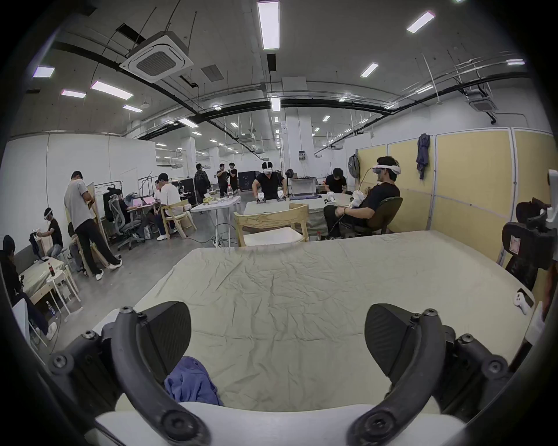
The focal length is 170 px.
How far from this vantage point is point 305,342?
0.396m

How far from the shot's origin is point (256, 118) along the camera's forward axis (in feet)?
22.394

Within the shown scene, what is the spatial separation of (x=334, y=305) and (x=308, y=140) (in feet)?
21.786

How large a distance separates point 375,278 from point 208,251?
100.0cm

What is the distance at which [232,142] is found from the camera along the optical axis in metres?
7.367

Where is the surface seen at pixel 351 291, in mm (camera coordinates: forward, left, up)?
(584, -286, -267)

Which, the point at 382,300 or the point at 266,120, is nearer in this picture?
the point at 382,300

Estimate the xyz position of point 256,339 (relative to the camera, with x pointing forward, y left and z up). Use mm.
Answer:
(420, 70, -350)

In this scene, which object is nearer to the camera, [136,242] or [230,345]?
[230,345]

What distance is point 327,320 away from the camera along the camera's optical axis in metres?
0.467

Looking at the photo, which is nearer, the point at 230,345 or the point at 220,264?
the point at 230,345

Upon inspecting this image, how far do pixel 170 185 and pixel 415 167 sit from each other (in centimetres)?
390.4

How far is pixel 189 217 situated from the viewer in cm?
320.1

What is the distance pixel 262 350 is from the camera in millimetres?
382

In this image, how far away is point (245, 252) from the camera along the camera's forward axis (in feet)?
3.281

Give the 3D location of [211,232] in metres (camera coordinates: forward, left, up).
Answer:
(3.015, 1.307, -0.159)

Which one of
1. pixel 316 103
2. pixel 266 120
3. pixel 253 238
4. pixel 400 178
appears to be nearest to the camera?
pixel 253 238

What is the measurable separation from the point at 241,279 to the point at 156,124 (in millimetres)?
8515

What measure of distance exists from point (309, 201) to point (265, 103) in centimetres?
491.4

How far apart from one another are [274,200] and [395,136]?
7832 millimetres

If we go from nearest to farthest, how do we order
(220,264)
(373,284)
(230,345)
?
(230,345) → (373,284) → (220,264)

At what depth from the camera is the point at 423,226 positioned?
145.9cm

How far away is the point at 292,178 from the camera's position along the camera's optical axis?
6.011 m
